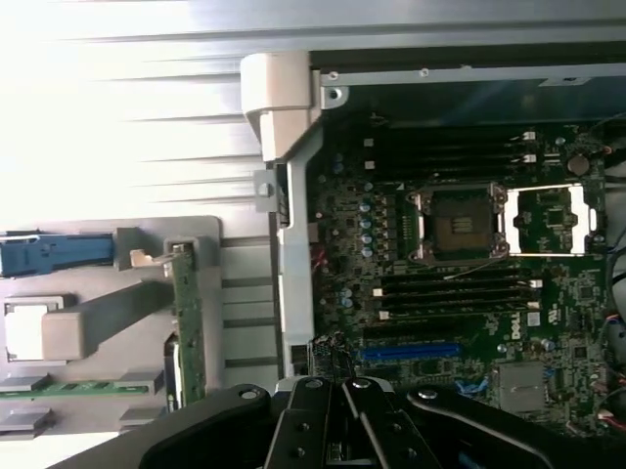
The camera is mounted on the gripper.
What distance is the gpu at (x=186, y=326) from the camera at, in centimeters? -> 30.8 cm
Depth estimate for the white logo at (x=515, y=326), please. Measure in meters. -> 0.368 m
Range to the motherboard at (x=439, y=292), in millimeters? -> 361 mm
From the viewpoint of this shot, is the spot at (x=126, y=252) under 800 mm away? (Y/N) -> Y
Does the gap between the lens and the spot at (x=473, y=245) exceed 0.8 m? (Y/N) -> N
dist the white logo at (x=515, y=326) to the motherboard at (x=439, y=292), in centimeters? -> 8.4 cm
